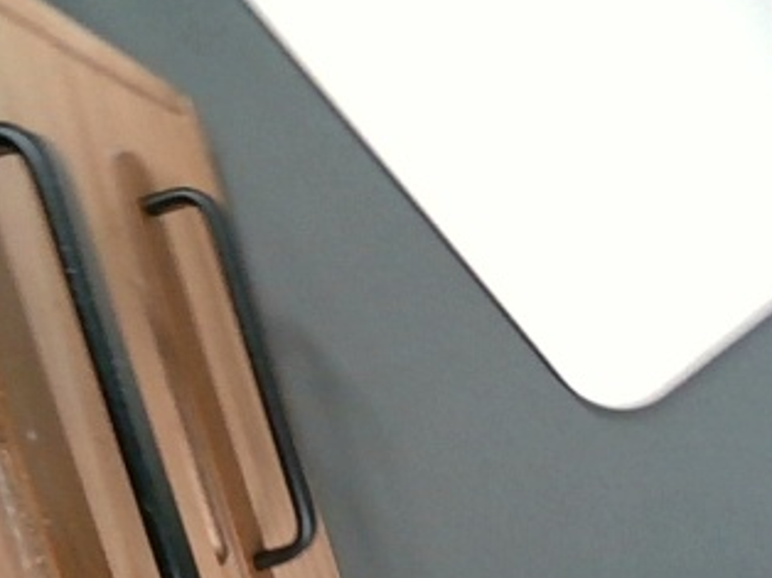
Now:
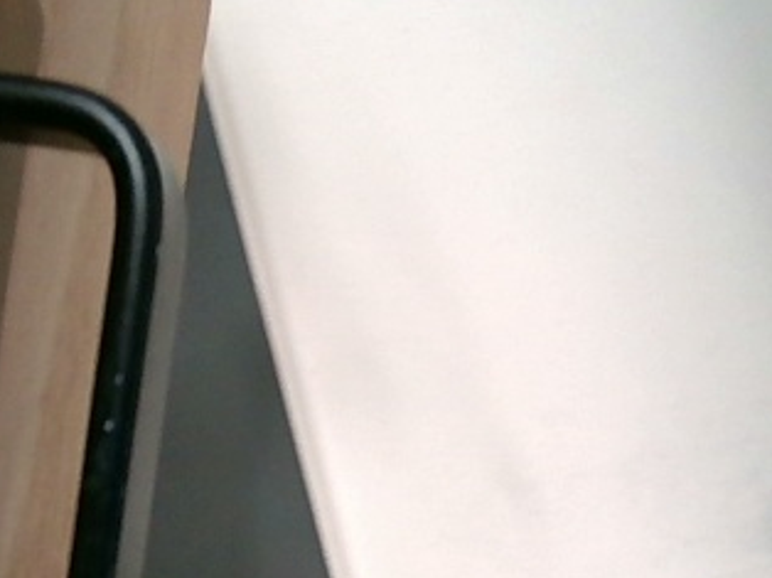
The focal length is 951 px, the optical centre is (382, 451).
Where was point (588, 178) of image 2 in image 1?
out of view
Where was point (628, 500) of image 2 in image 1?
[719, 183]
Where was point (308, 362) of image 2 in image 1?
[438, 197]
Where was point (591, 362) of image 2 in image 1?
[647, 95]
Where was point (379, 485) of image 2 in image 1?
[530, 261]
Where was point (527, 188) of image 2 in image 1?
out of view
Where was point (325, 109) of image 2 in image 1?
[365, 5]
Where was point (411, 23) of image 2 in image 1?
out of view
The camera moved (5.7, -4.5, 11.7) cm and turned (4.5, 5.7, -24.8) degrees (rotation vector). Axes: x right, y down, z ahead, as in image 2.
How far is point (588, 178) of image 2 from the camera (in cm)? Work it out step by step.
Same point in image 1: out of view, so can't triangulate
Depth ≈ 39.1 cm
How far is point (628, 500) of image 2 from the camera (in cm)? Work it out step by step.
Same point in image 1: (719, 183)
Lens distortion: small
Corrected for the turn = (719, 183) rotated by (-4.5, -5.7, 24.8) degrees = (676, 405)
Parallax in y = 405 - 500 = -95 px
Pixels from centre = 405 - 451 = -46 px
Depth = (focal length · move down - pixels from centre · move ahead) / parallax = (951 · (-4.5) - (-46) · 11.7) / (-95) = (-4279.5 - (-538.2)) / (-95) = -3741.3 / (-95) = 39.4 cm
